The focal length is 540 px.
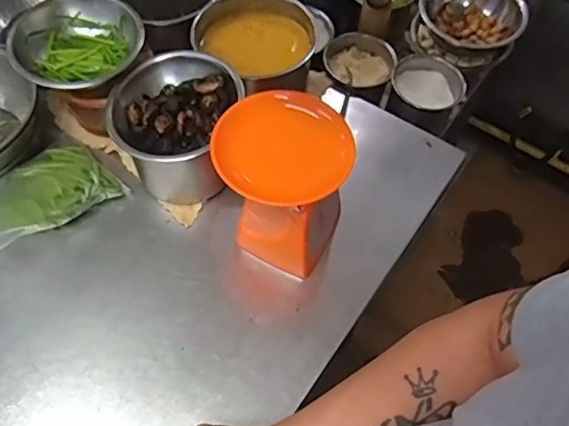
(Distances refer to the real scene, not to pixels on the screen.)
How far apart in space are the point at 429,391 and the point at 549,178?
151.5 cm

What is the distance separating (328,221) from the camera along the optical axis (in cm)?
71.2

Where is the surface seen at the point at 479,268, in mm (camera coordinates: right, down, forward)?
(591, 178, 1641)

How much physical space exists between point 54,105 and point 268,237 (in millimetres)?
419

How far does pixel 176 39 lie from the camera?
0.822 metres

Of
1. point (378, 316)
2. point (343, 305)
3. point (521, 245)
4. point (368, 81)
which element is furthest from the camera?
point (521, 245)

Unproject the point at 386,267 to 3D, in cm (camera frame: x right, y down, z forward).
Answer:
(13.3, 7.5, 70.6)

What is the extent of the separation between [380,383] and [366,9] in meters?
0.664

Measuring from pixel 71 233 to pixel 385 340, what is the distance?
0.957 meters

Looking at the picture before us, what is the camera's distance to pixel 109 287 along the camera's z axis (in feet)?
2.259

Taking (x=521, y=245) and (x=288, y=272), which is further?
(x=521, y=245)

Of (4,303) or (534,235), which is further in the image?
(534,235)

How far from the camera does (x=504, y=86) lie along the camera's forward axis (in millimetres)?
1489

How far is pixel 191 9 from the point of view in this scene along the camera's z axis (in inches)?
33.06

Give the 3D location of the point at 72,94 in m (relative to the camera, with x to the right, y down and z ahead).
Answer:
(-0.285, -0.154, 0.737)

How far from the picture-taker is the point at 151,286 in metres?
0.692

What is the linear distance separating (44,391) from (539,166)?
1.623 metres

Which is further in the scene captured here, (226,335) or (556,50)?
(556,50)

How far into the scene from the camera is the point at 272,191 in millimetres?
584

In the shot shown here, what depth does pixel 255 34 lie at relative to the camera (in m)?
0.836

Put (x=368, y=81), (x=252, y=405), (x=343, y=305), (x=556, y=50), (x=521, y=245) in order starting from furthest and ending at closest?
(x=521, y=245) → (x=556, y=50) → (x=368, y=81) → (x=343, y=305) → (x=252, y=405)

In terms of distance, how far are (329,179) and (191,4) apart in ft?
1.384

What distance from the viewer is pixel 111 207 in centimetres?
76.5
